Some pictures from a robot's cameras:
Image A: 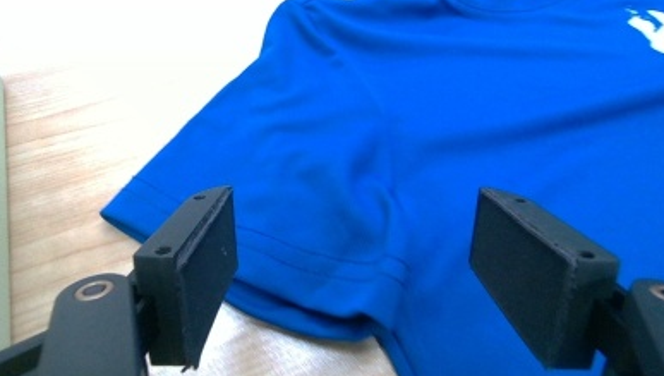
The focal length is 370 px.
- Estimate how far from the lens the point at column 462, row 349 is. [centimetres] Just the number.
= 12.5
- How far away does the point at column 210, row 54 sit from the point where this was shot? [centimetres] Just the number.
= 19.6
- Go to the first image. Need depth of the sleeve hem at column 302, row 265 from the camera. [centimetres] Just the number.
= 13.2
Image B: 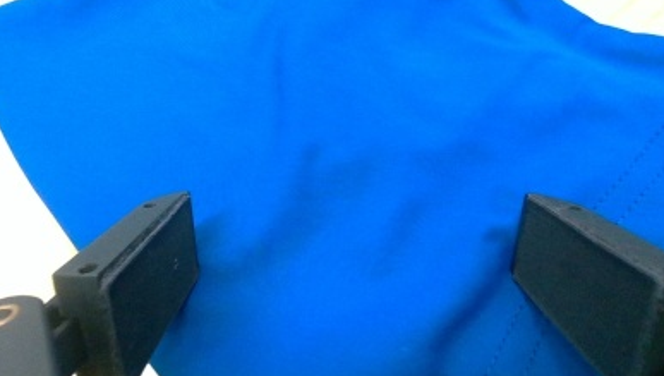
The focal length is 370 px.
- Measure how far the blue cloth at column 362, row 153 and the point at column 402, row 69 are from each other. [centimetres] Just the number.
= 3.7
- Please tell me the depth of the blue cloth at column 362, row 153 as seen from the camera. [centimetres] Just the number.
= 11.3
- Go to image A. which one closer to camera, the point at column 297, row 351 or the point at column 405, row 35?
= point at column 297, row 351
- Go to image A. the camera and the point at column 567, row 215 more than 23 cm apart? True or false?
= False
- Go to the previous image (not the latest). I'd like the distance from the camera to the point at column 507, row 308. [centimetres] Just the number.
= 8.5
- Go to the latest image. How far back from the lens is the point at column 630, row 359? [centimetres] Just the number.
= 6.5
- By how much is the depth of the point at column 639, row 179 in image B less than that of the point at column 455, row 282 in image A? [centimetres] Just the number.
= 3.3
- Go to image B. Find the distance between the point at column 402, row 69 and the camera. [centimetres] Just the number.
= 12.9
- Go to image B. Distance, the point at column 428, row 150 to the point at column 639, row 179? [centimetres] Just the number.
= 5.7
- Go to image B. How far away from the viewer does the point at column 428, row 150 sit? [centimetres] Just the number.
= 11.3
